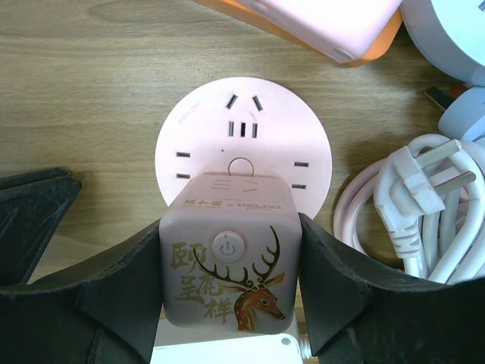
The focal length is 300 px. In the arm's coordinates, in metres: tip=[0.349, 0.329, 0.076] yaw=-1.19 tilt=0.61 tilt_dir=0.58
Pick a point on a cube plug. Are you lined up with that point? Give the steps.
Cube plug: at (229, 258)
Where the gripper would land if lowered straight down: (233, 222)
Offset right in the image ≈ 0.005 m
Offset up in the image ≈ 0.001 m
Image right, in the arm's axes = (cos(yaw), sin(yaw)) = (cos(-1.19), sin(-1.19)) = (0.372, -0.928)
Image up, in the arm's axes = (-sin(yaw), cos(yaw)) = (0.928, 0.372)
Move = offset right × image right + offset up × image up = 0.005 × (0.372, -0.928) + 0.001 × (0.928, 0.372) = (0.003, -0.004) m
New position = tip + move = (0.349, 0.329) + (0.003, -0.004) = (0.352, 0.325) m
Distance to move = √(0.003² + (-0.004)²) = 0.005 m
Lined up (within 0.02 m)? 0.005 < 0.02, so yes
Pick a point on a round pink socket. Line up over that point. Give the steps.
Round pink socket: at (242, 136)
Where the gripper would land if lowered straight down: (233, 222)
Offset right in the image ≈ 0.002 m
Offset up in the image ≈ 0.040 m
Image right, in the arm's axes = (cos(yaw), sin(yaw)) = (cos(-1.19), sin(-1.19)) = (0.372, -0.928)
Image up, in the arm's axes = (-sin(yaw), cos(yaw)) = (0.928, 0.372)
Move = offset right × image right + offset up × image up = 0.002 × (0.372, -0.928) + 0.040 × (0.928, 0.372) = (0.038, 0.013) m
New position = tip + move = (0.349, 0.329) + (0.038, 0.013) = (0.387, 0.342) m
Distance to move = √(0.038² + 0.013²) = 0.040 m
Lined up already (within 0.02 m)? 0.040 ≥ 0.02, so no
